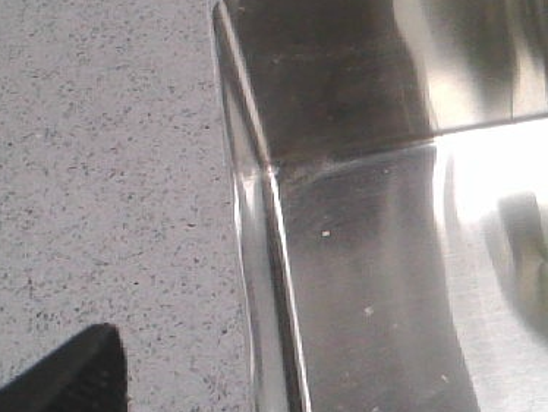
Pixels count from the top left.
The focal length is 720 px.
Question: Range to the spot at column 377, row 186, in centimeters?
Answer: 57.0 cm

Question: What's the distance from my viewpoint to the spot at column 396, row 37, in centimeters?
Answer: 49.1 cm

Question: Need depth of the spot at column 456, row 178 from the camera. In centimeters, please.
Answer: 56.9 cm

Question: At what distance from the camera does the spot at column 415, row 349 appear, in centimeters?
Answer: 50.3 cm

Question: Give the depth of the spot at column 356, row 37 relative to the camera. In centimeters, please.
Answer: 48.8 cm

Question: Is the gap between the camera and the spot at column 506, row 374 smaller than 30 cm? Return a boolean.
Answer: false

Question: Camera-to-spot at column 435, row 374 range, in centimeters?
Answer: 49.3 cm

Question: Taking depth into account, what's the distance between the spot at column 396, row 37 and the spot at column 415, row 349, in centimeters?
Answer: 21.8 cm

